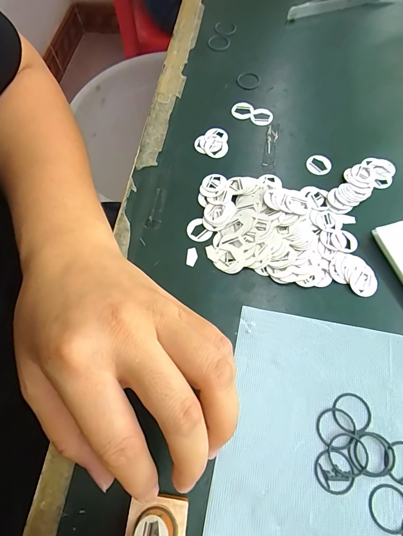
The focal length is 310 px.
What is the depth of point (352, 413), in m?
0.172
